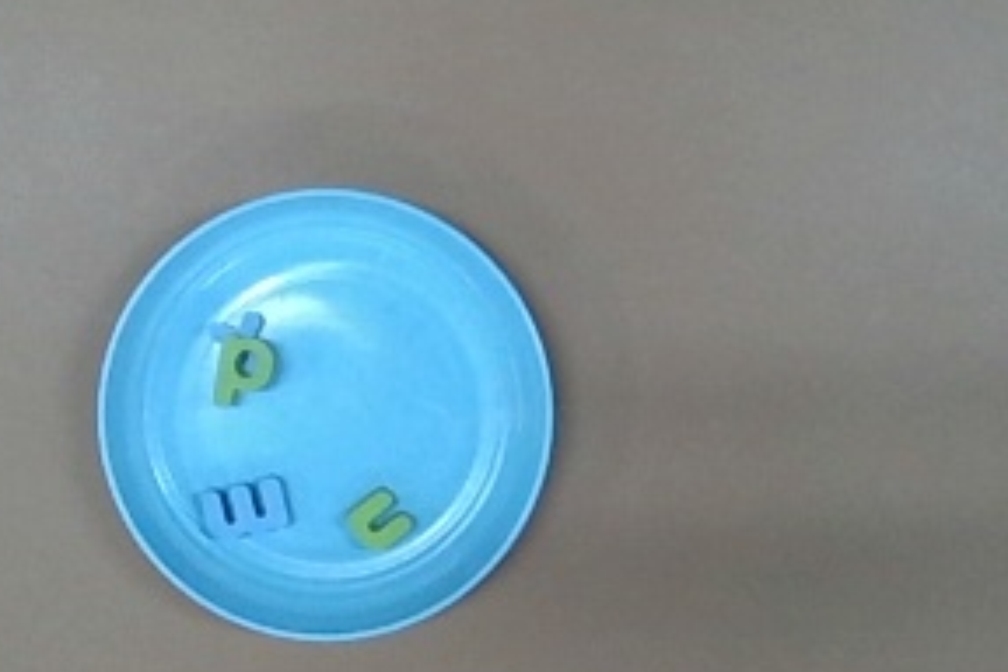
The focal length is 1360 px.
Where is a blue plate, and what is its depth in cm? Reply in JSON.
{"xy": [330, 376], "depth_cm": 61.8}
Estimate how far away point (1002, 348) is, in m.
0.630
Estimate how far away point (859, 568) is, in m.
0.634
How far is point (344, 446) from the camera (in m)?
0.620
